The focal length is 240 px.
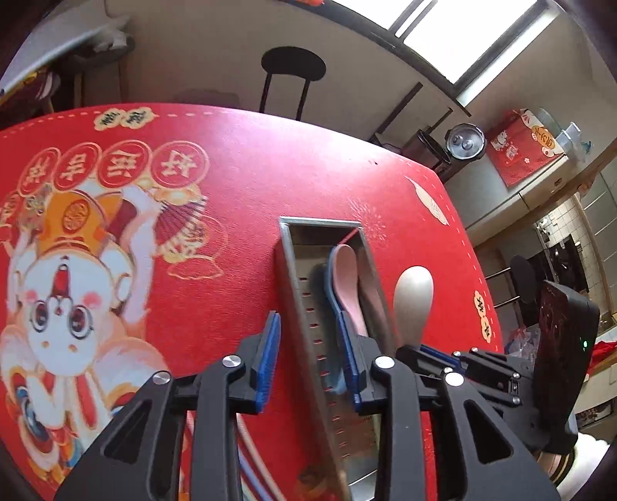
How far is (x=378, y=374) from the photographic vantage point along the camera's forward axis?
7.5 cm

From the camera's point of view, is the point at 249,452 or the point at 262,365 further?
the point at 249,452

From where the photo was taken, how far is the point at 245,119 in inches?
12.36

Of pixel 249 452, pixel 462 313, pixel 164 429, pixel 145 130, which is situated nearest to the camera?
pixel 164 429

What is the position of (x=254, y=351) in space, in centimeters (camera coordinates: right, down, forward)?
(-2.1, 3.8, 8.9)

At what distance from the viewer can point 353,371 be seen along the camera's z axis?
76 millimetres

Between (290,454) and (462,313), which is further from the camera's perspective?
(462,313)

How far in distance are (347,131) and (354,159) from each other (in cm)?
102.1

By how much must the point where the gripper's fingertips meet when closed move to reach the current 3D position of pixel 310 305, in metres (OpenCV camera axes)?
(0.004, 0.013, 0.099)

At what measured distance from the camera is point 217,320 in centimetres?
18.6

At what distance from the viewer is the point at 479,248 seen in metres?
1.790

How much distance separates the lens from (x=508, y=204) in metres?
1.142

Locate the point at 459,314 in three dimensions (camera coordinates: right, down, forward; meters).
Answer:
(0.265, 0.100, 0.340)

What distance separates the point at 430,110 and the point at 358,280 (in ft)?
4.731

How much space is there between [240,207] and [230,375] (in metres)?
0.201

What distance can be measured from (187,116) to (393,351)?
393 mm

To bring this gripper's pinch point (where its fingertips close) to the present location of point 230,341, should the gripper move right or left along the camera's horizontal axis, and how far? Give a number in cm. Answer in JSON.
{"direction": "left", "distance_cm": 6.3}

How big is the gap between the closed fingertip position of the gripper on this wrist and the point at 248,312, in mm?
88

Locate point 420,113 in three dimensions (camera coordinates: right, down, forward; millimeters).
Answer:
(689, -870, 1130)

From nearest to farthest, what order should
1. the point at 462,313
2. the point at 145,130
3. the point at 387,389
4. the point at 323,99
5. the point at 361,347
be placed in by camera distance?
the point at 387,389, the point at 361,347, the point at 145,130, the point at 462,313, the point at 323,99

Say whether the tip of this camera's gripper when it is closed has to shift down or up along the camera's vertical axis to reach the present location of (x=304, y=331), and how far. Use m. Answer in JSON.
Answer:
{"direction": "down", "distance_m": 0.022}

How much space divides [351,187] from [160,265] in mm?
279

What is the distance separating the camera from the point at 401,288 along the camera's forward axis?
0.599ft

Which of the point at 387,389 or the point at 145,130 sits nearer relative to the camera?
the point at 387,389

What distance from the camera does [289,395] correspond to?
18.2 centimetres

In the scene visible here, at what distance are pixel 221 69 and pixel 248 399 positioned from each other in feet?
3.649

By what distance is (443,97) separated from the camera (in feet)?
3.285
